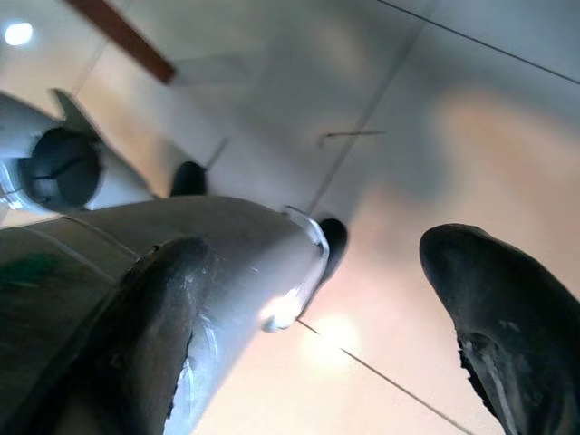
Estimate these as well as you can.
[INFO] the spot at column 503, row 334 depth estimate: 68 mm
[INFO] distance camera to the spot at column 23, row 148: 314 mm
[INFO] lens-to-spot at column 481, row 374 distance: 76 mm
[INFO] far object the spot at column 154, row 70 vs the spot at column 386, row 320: the spot at column 154, row 70
